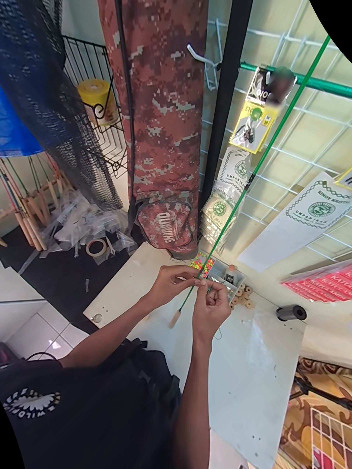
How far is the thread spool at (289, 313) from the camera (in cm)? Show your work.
Opposite edges: (275, 314), (306, 313)
Physical size ≈ 12.6 cm
Size in pixels = √((306 - 275)² + (314 - 313)²) = 31 px
Focal length ≈ 160 px
Distance from the camera = focal length · physical size / size in pixels = 160 · 12.6 / 31 = 65.0 cm
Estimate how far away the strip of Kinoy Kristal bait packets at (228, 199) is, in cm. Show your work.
Opposite edges: (246, 151), (208, 243)
Physical size ≈ 26.5 cm
Size in pixels = √((246 - 208)² + (243 - 151)²) = 100 px
Distance from the camera = focal length · physical size / size in pixels = 160 · 26.5 / 100 = 42.4 cm
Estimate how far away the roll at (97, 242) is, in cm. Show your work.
Opposite edges: (85, 248), (107, 248)
Physical size ≈ 10.9 cm
Size in pixels = 107 - 85 = 22 px
Distance from the camera = focal length · physical size / size in pixels = 160 · 10.9 / 22 = 79.3 cm
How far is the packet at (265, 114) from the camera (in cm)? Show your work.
Opposite edges: (279, 67), (243, 150)
Physical size ≈ 13.8 cm
Size in pixels = √((279 - 243)² + (150 - 67)²) = 90 px
Distance from the camera = focal length · physical size / size in pixels = 160 · 13.8 / 90 = 24.5 cm
